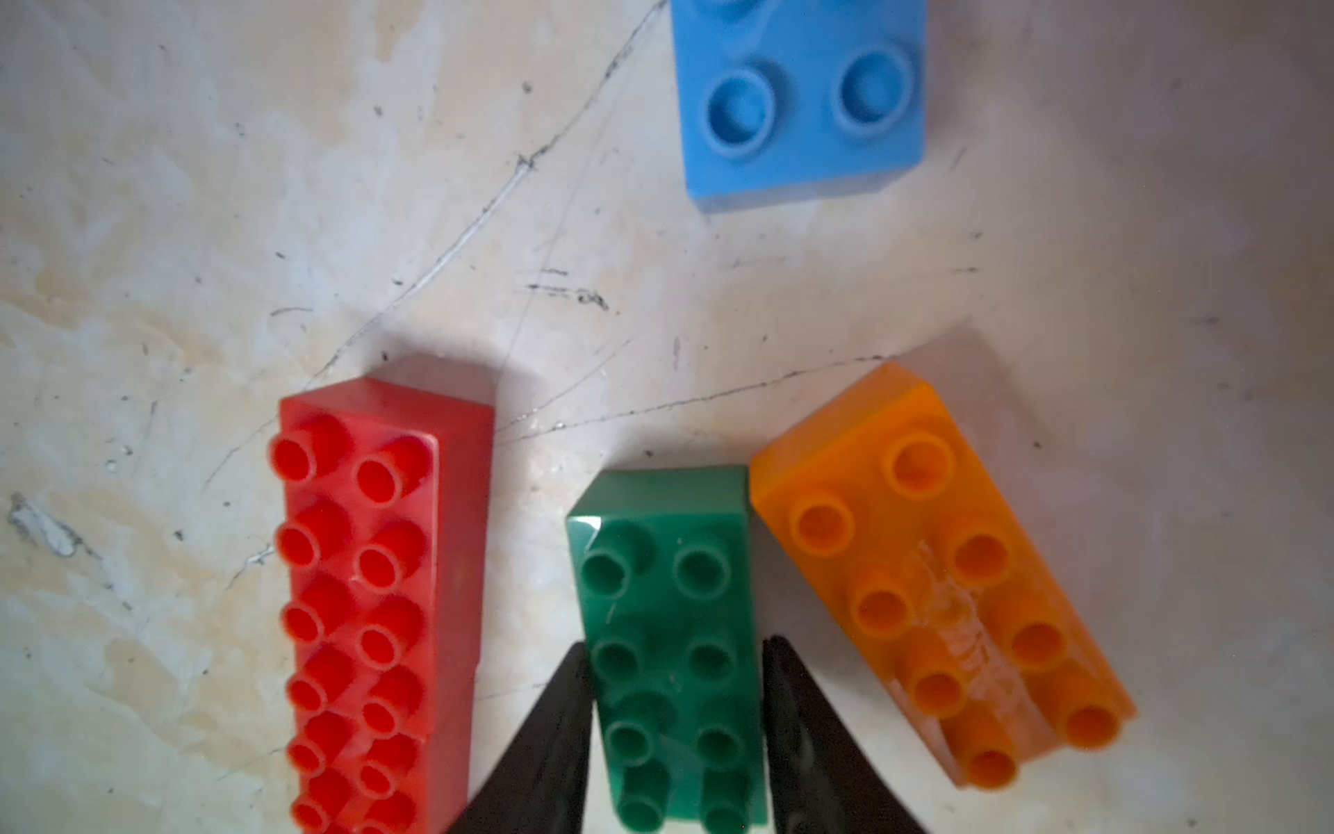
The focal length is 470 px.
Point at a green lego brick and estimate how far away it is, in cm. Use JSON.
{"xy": [663, 548], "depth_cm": 8.3}
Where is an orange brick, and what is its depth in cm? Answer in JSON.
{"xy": [938, 577], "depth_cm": 7.7}
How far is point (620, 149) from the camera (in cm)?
8.7
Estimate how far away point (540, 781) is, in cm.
6.7
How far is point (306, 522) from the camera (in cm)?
8.8
